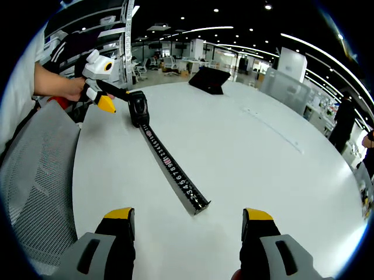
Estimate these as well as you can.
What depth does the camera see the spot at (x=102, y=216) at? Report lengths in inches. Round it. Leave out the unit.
5
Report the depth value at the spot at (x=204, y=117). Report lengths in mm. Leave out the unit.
356
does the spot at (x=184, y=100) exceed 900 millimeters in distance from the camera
No
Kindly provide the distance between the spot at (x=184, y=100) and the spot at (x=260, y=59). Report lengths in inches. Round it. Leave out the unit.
240
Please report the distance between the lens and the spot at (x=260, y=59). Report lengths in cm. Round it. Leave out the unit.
380
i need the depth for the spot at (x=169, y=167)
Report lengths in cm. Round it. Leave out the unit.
21
